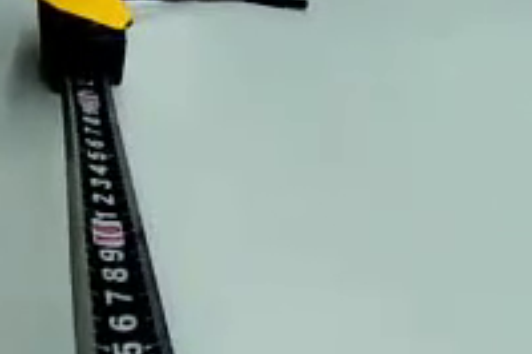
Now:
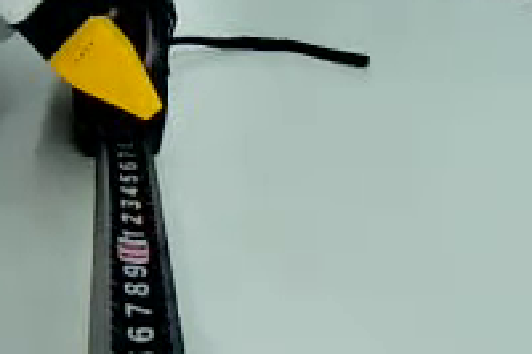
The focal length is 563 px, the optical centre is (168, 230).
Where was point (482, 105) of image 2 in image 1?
[431, 44]
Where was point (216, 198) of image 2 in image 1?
[181, 130]
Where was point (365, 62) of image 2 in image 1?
[319, 7]
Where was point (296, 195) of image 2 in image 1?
[255, 124]
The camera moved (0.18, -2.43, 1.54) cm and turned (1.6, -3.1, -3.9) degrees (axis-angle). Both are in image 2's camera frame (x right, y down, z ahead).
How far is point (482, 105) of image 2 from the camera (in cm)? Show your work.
In image 1: (431, 44)
Lens distortion: too large to triangulate
Depth ≈ 33.0 cm
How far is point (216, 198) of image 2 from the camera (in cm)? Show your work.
In image 1: (181, 130)
Lens distortion: small
Without the rotation = (181, 130) rotated by (-1.6, 3.1, 3.9) degrees = (218, 148)
Disparity in y = 148 - 198 = -50 px
Pixels from centre = 148 - 230 = -82 px
Depth = (focal length × move down - pixels from centre × move ahead) / disparity = (563 × (-2.43) - (-82) × 1.54) / (-50) = (-1368.09 - (-126.28)) / (-50) = -1241.81 / (-50) = 24.8 cm
